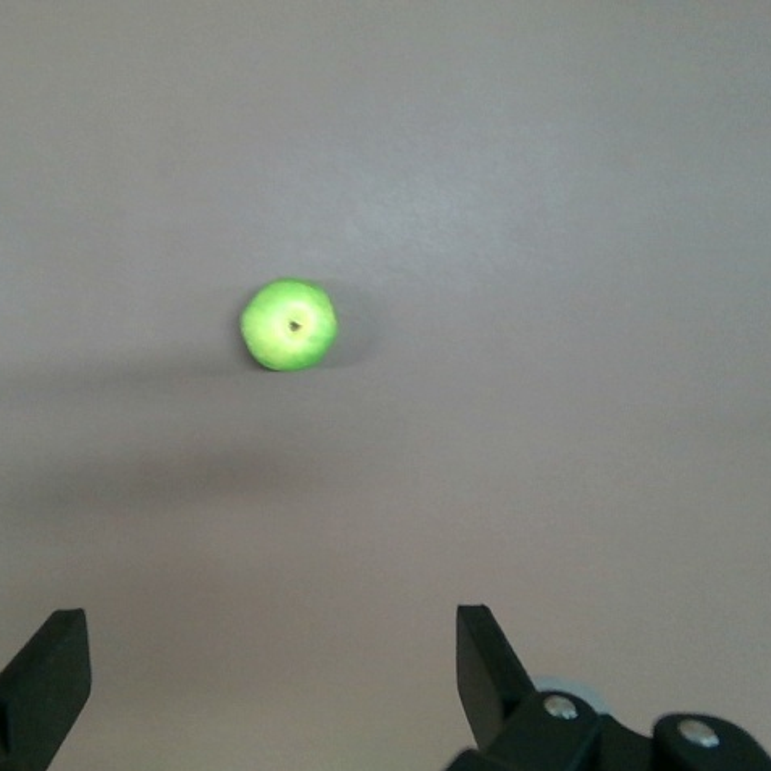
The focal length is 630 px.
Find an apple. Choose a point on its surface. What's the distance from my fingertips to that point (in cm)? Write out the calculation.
Where the fingertips would meet: pixel (273, 618), depth ≈ 16.4 cm
Apple: pixel (290, 327), depth ≈ 49.3 cm
Ahead = object depth − fingertip depth = 49.3 − 16.4 = 32.9 cm
Right of the fingertips ≈ -0.8 cm
Down from the fingertips ≈ -10.9 cm
Total distance = √(ahead² + right² + down²) = √(32.9² + (-0.8)² + (-10.9)²) = 34.7 cm
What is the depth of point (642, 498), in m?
0.58
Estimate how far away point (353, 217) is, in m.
0.54
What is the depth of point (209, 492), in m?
0.58
